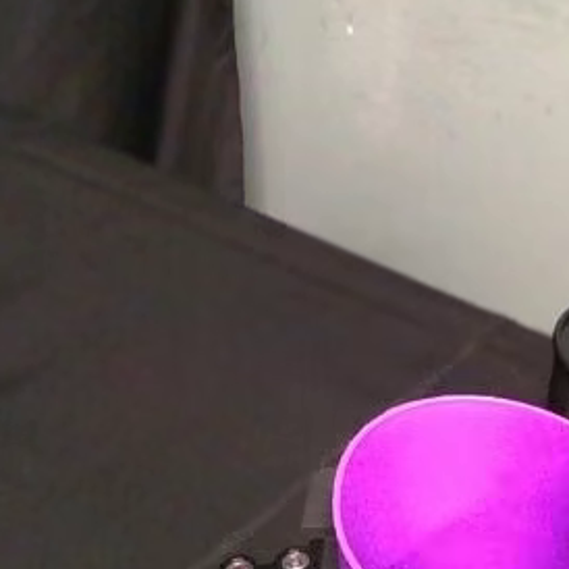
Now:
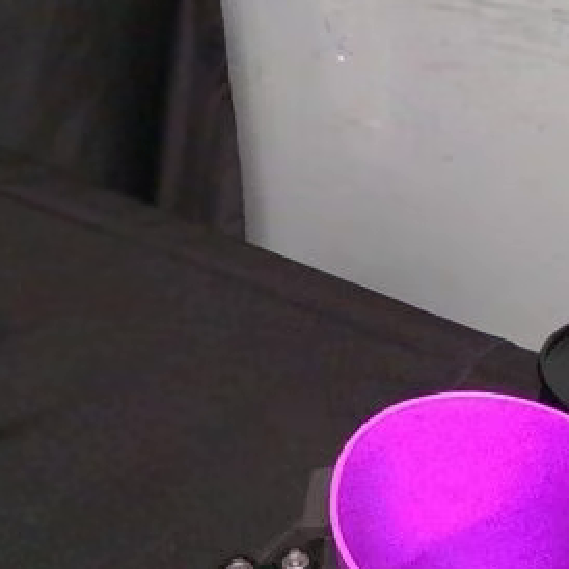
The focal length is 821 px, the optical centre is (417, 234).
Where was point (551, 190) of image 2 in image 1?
[556, 172]
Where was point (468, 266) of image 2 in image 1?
[467, 246]
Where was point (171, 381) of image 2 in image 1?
[170, 341]
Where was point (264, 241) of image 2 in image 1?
[263, 207]
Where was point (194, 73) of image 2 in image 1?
[199, 37]
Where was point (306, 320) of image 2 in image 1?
[308, 288]
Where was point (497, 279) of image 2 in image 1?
[496, 260]
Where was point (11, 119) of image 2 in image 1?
[12, 72]
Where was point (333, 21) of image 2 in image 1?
out of view
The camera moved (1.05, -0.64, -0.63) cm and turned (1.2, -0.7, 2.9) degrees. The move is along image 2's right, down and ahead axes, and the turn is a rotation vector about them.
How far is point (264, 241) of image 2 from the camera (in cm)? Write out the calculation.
In image 1: (263, 207)
Lens distortion: small
Without the rotation = (263, 207) rotated by (-1.2, 0.7, -2.9) degrees = (273, 232)
Shift in x = 273 - 264 = 9 px, too small to triangulate
Estimated depth ≈ 107.4 cm
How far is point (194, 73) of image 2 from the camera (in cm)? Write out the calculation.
In image 1: (199, 37)
Lens distortion: small
Without the rotation = (199, 37) rotated by (-1.2, 0.7, -2.9) degrees = (202, 67)
Shift in x = 202 - 194 = 8 px, too small to triangulate
Estimated depth ≈ 94.9 cm
